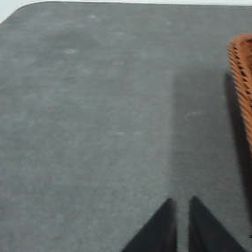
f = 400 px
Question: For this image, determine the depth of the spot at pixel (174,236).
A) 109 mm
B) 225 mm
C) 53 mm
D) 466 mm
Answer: A

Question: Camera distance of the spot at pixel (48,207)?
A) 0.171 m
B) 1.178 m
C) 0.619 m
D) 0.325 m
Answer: D

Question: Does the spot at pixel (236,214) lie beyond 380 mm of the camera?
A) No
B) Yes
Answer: A

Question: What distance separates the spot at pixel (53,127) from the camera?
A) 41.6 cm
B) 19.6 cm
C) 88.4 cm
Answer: A

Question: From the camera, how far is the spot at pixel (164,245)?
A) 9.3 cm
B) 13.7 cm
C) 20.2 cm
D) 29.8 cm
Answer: A

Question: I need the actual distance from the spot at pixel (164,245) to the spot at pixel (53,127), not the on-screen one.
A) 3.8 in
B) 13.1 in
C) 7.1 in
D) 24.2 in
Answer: B

